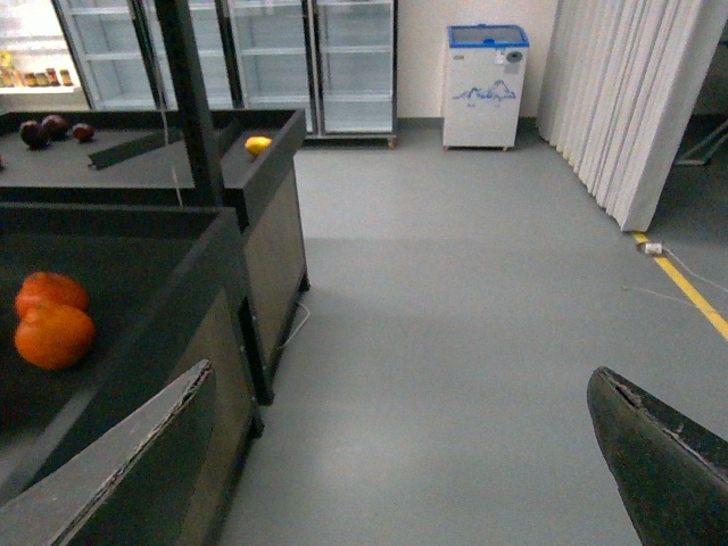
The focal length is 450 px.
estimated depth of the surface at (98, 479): 65mm
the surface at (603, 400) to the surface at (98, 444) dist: 95mm
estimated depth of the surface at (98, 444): 71mm
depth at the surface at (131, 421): 77mm
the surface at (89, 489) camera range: 63mm
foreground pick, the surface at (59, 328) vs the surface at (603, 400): The surface at (603, 400)
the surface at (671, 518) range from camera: 77mm
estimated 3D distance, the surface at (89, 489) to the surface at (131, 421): 14mm
